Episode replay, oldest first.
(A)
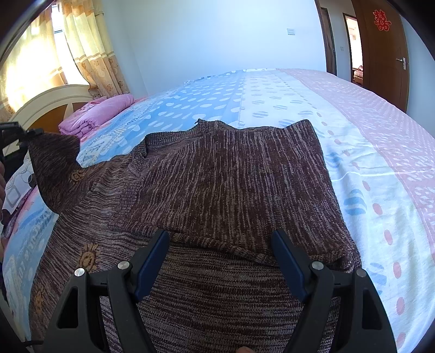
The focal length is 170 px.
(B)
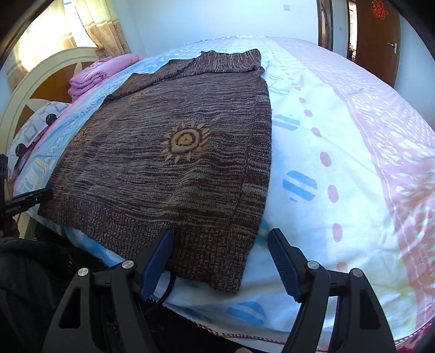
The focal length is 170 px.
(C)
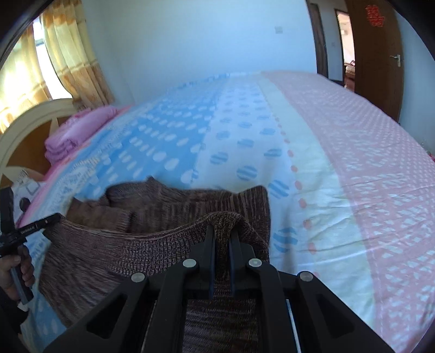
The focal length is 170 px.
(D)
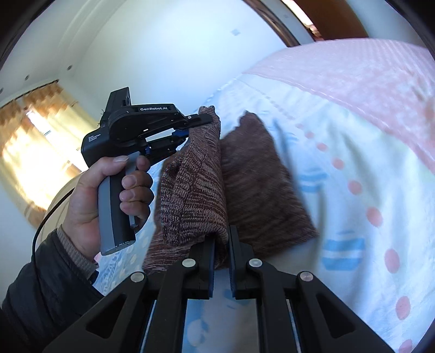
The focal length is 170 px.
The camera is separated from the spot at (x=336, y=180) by 11 cm.
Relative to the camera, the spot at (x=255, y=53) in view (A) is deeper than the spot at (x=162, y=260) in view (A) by 138 cm.
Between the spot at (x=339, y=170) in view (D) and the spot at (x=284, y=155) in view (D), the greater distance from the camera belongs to the spot at (x=284, y=155) in view (D).
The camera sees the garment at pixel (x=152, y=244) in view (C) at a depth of 15 cm.
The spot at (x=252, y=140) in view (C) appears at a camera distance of 29 cm.
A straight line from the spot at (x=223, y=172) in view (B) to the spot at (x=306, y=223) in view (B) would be 8 cm long.
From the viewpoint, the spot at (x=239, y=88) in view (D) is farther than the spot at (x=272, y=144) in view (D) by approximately 43 cm.
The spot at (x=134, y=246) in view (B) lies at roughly 12 cm from the camera.
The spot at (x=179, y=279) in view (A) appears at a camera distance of 10 cm.
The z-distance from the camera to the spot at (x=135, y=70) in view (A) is 163 cm.
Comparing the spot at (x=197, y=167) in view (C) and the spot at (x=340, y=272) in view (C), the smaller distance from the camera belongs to the spot at (x=340, y=272) in view (C).
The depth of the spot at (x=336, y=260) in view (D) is 8 cm.
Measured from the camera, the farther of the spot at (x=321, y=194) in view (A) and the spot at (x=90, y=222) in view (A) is the spot at (x=90, y=222) in view (A).
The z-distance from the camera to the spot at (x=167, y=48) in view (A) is 150 cm.
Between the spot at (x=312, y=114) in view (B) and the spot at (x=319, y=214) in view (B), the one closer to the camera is the spot at (x=319, y=214) in view (B).
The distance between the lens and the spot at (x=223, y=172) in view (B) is 14 cm.
